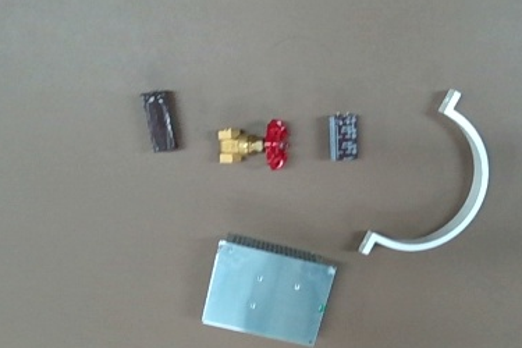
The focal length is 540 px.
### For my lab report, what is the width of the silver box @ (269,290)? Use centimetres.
About 13 centimetres.

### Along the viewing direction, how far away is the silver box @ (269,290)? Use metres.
The depth is 0.59 metres.

